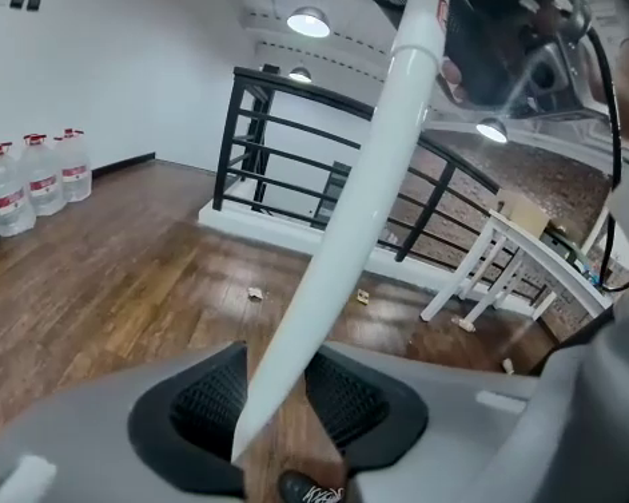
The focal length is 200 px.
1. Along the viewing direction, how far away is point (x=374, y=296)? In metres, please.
Depth: 1.291 metres.
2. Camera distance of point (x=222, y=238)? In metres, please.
About 1.171 metres.
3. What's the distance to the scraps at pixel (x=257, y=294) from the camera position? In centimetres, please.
It's 90.9 centimetres away.
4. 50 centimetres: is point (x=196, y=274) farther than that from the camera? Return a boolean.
true
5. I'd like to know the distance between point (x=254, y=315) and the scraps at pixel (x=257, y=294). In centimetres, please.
Estimated: 11.4 centimetres.
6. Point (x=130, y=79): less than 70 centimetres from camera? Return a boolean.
false
